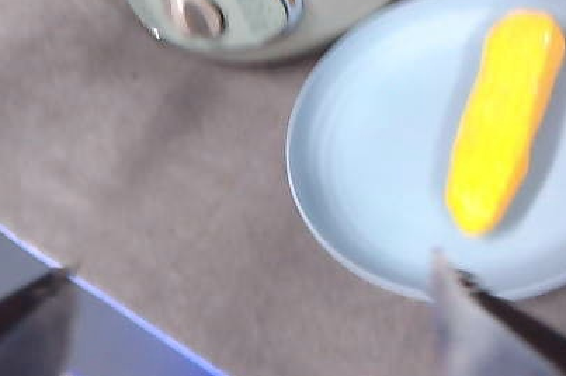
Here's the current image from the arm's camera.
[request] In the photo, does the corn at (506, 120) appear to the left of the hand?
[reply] No
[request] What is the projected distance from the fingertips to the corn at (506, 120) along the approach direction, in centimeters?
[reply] Roughly 19.4 cm
